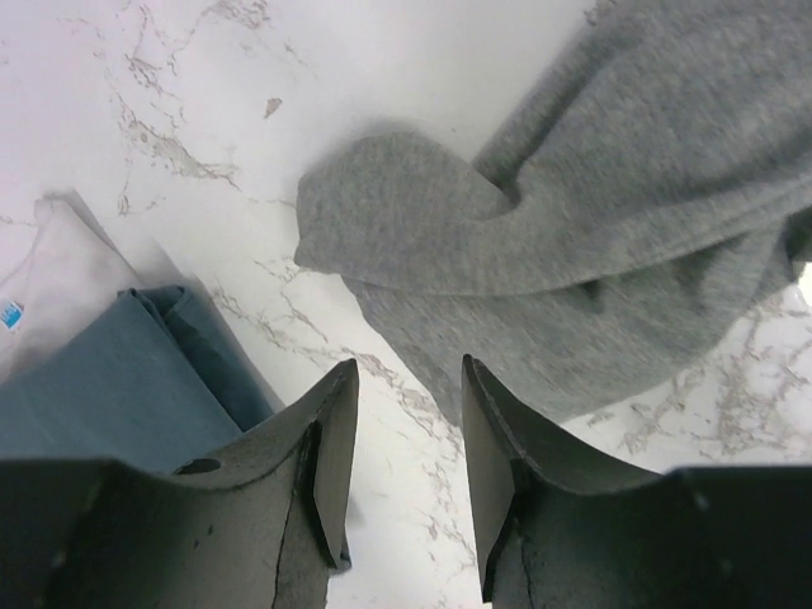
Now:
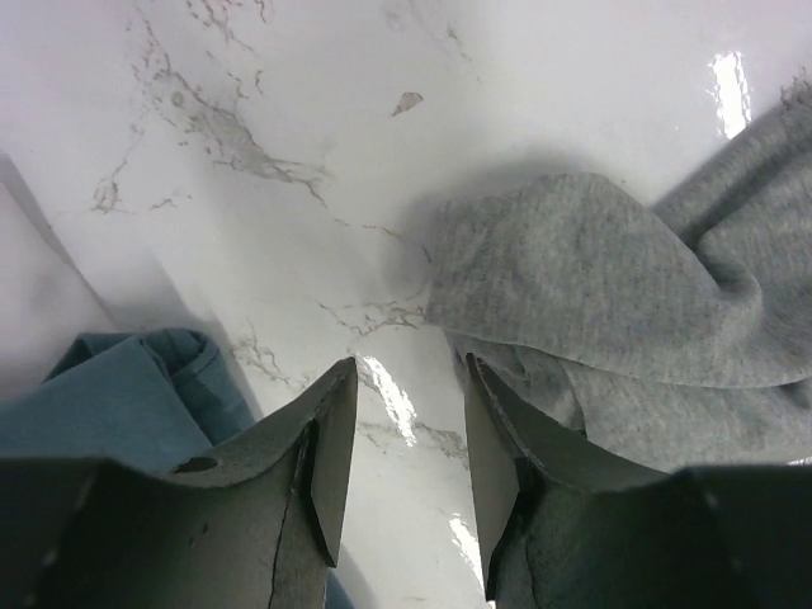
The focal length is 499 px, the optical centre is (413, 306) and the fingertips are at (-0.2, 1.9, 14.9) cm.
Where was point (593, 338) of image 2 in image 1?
[377, 262]
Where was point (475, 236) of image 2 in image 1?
[314, 197]
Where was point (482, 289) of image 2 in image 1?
[320, 236]
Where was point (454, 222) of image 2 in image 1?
[304, 189]
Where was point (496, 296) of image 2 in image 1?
[326, 239]
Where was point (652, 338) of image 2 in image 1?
[416, 257]
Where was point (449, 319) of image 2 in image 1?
[305, 260]
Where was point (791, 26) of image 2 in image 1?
out of view
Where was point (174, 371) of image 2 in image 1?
[165, 312]
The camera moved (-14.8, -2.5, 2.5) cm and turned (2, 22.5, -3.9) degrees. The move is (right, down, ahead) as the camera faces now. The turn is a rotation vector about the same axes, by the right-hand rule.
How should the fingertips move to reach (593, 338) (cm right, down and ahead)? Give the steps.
In image 1: (377, 262)
Lens distortion: small
With the camera's turn undone = (377, 262) rotated by (-2, -22.5, 3.9) degrees = (166, 266)
Parallax in x = 166 - 593 = -427 px
Pixels from centre = 166 - 413 = -247 px
Depth = (focal length * move right - pixels from centre * move ahead) / parallax = (499 * (-14.8) - (-247) * 2.5) / (-427) = (-7385.2 - (-617.5)) / (-427) = -6767.7 / (-427) = 15.8 cm
Right of the camera = (x - centre x) * depth / focal length = (593 - 413) * 15.8 / 499 = 5.7 cm
Down from the camera = (y - centre y) * depth / focal length = (338 - 306) * 15.8 / 499 = 1.0 cm
From the fingertips = (right, down, depth) - fingertips = (5.7, 1.0, 15.8) - (-0.2, 1.9, 14.9) = (5.9, -0.9, 0.9) cm
Between the fingers? no
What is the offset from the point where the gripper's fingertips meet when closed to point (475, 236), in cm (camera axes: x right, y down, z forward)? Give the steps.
In image 1: (314, 197)
Lens distortion: small
With the camera's turn undone = (314, 197) rotated by (-2, -22.5, 3.9) degrees = (91, 183)
Parallax in x = 91 - 475 = -384 px
Pixels from centre = 91 - 413 = -322 px
Depth = (focal length * move right - pixels from centre * move ahead) / parallax = (499 * (-14.8) - (-322) * 2.5) / (-384) = (-7385.2 - (-805)) / (-384) = -6580.2 / (-384) = 17.1 cm
Right of the camera = (x - centre x) * depth / focal length = (475 - 413) * 17.1 / 499 = 2.1 cm
Down from the camera = (y - centre y) * depth / focal length = (236 - 306) * 17.1 / 499 = -2.4 cm
From the fingertips = (right, down, depth) - fingertips = (2.1, -2.4, 17.1) - (-0.2, 1.9, 14.9) = (2.3, -4.3, 2.2) cm
Between the fingers? no
